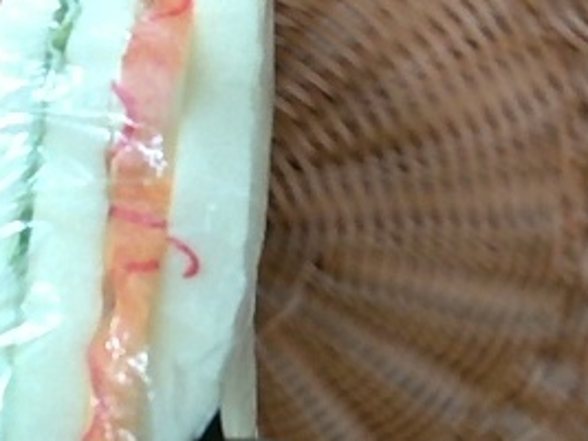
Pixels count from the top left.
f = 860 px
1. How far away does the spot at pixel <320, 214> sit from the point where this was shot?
24 centimeters
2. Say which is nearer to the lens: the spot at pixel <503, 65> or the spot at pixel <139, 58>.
the spot at pixel <139, 58>
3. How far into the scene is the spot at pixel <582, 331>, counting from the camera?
25 centimeters
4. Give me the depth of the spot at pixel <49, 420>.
12 centimeters
